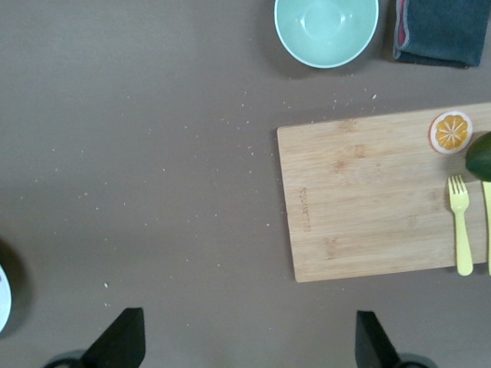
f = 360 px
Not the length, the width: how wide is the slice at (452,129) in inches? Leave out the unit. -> 2.3
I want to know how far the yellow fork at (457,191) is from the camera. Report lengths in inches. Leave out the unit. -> 19.7
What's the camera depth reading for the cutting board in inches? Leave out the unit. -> 20.0
